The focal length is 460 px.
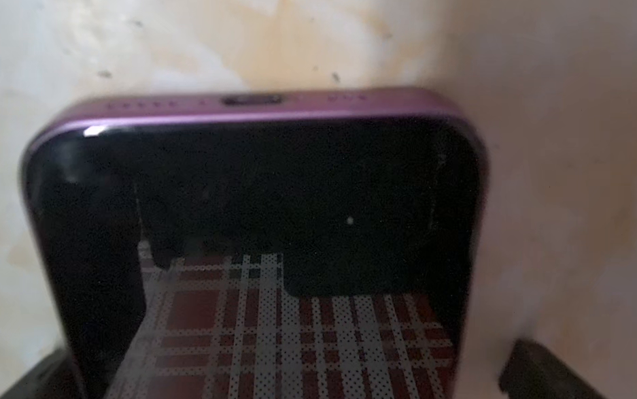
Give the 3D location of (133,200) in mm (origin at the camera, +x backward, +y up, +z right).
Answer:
(-70, 0, -29)

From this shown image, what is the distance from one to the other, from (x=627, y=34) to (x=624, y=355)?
68mm

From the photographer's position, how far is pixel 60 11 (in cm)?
6.1

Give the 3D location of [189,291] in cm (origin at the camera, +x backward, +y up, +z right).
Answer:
(-8.0, -1.4, -2.2)

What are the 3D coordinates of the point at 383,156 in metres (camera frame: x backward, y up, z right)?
(-0.070, 0.007, 0.010)

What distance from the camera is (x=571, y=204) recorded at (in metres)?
0.085

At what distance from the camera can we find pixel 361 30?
6.6 centimetres

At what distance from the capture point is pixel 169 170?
69 mm

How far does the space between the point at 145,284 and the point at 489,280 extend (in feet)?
0.210

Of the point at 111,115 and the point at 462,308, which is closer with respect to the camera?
the point at 111,115

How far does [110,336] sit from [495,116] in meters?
0.075

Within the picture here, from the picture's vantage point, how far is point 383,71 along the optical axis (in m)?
0.069

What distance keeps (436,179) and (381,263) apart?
17 millimetres

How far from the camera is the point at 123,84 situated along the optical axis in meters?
0.067

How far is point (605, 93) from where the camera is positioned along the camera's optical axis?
7.4 cm

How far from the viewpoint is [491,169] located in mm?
80

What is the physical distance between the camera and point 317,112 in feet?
0.218

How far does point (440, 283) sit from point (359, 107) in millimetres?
34

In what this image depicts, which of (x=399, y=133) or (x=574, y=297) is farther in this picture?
(x=574, y=297)
